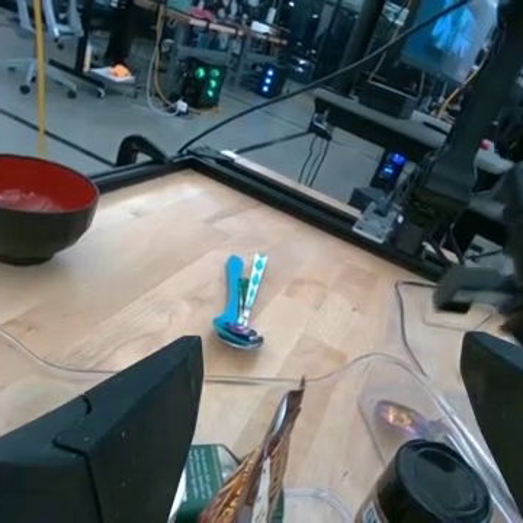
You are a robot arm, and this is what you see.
How far are the tips of the gripper jaws from the bowl at pixel (28,224)? In m, please. Answer in JSON.
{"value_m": 0.33}
Euclidean distance, fingertips → the black-lidded jar? In m, please. Answer in JSON.
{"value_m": 0.12}
